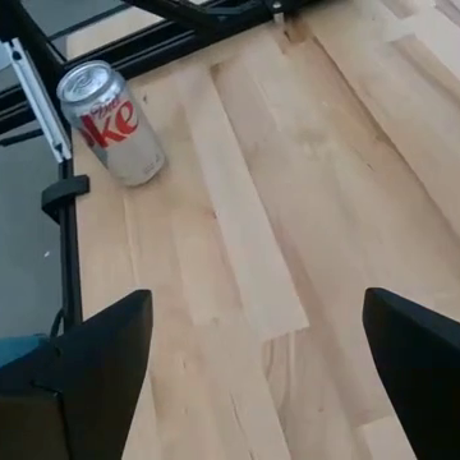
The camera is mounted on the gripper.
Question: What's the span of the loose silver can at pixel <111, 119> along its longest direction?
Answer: 12.8 centimeters.

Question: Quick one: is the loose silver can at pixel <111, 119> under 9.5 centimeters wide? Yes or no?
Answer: Yes.

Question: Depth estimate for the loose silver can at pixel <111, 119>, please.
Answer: 38.0 centimeters.

